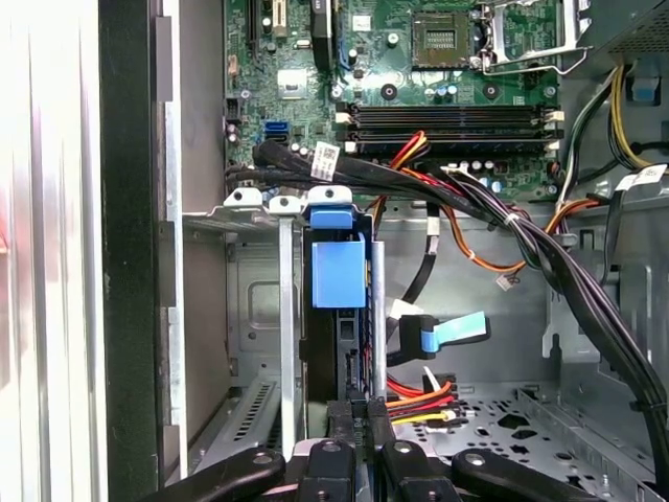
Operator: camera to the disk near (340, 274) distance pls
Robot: 0.164 m
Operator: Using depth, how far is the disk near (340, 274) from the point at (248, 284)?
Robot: 0.167 m
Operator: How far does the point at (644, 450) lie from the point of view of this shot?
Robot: 0.219 m
